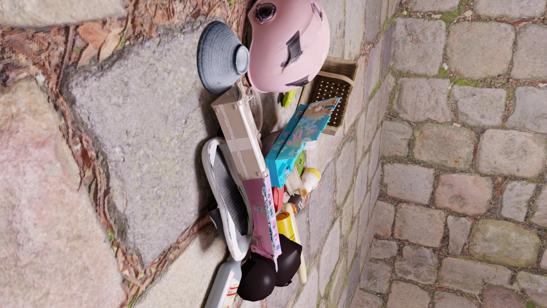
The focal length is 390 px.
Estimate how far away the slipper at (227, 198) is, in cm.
81.4
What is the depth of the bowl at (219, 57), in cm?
74.9
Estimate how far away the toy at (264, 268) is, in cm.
99.8
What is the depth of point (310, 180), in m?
1.290
